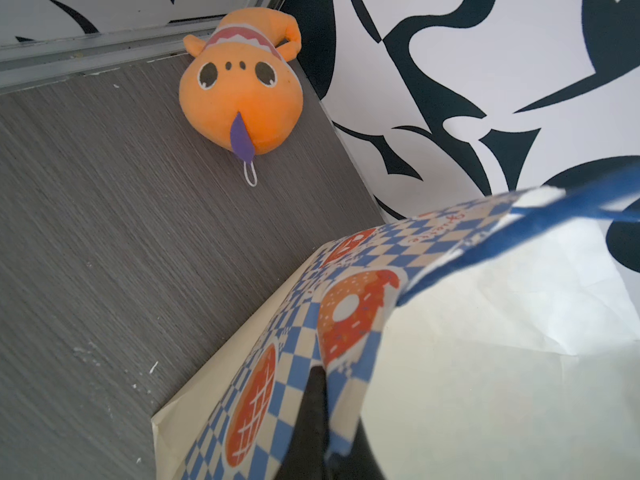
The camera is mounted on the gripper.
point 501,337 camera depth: 23.3 cm.
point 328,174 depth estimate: 42.3 cm.
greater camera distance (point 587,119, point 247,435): Point 587,119.
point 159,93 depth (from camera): 29.2 cm.
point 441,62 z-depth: 34.2 cm.
